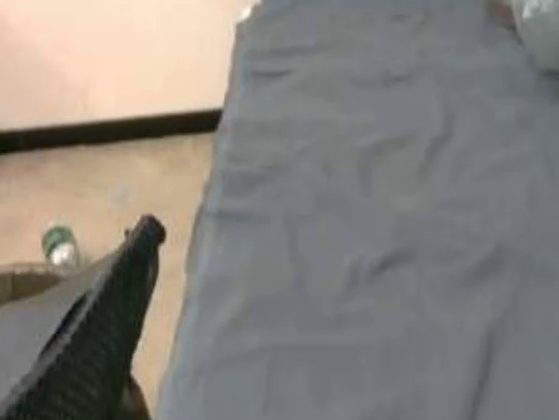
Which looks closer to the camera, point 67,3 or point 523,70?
point 523,70

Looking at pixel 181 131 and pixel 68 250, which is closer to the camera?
pixel 68 250

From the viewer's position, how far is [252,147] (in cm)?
68.4

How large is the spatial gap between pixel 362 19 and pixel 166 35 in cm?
63.6

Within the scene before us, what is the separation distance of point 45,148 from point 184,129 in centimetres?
35.2

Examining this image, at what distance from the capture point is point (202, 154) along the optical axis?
5.177 feet

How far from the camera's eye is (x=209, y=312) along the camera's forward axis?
45.4 centimetres

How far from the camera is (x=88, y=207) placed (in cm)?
139.6

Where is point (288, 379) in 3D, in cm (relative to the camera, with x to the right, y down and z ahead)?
(0.7, 8.1, 38.6)

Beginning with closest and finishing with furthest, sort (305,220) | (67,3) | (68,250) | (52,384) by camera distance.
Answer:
(52,384)
(305,220)
(68,250)
(67,3)

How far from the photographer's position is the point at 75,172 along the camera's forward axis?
155.0cm

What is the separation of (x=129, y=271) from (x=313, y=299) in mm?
345

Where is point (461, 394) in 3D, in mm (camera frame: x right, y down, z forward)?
(112, 85, 358)

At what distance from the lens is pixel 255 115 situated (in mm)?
764

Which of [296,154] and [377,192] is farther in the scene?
[296,154]

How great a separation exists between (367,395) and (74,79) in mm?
1422

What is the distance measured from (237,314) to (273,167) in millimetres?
215

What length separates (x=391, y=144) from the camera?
2.196ft

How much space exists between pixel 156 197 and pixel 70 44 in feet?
1.35

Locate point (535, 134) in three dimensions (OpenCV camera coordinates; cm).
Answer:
(29.0, -6.5, 65.9)

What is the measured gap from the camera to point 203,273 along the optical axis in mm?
495

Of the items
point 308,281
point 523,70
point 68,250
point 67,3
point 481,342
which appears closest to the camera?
point 481,342

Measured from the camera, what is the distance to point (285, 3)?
1287mm
